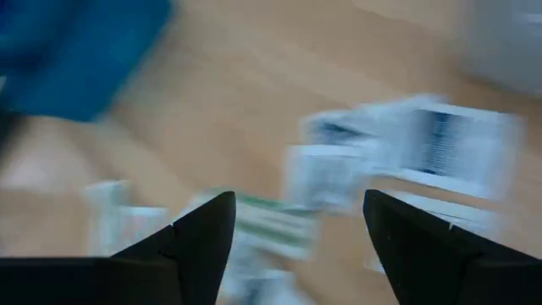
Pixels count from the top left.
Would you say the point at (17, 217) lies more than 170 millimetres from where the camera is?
yes

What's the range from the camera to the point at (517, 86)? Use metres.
0.156 metres

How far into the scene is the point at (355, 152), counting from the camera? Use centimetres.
18.0 centimetres

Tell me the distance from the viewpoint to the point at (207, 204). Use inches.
3.6 inches

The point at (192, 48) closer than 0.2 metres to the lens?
no

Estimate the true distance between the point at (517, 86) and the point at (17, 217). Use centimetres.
48.0 centimetres

